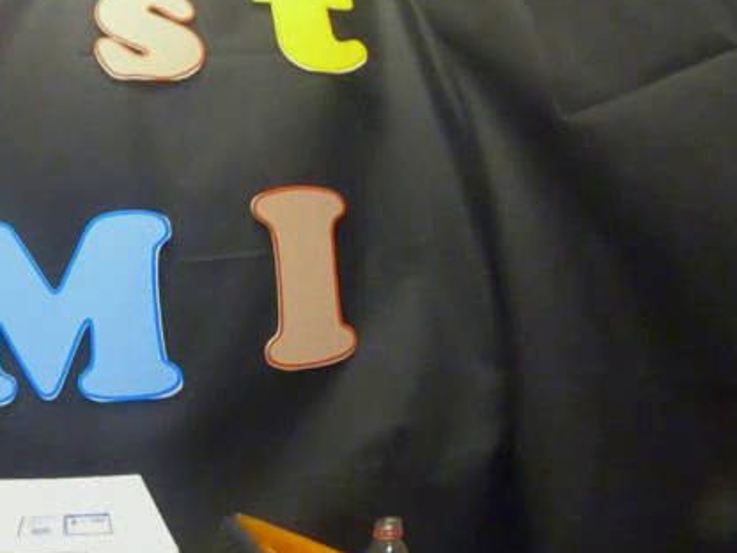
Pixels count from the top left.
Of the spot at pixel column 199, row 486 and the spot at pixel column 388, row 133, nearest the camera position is the spot at pixel column 199, row 486.
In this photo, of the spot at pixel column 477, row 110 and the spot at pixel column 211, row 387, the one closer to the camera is the spot at pixel column 211, row 387.
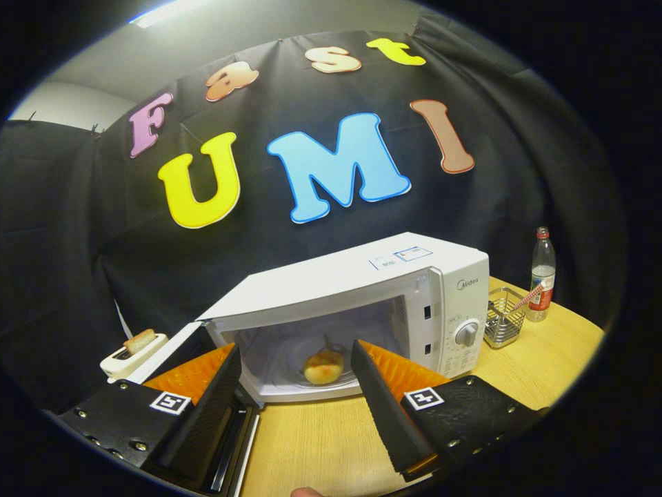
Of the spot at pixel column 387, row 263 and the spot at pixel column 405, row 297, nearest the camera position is the spot at pixel column 405, row 297.
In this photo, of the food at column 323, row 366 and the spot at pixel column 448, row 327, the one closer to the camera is the spot at pixel column 448, row 327.
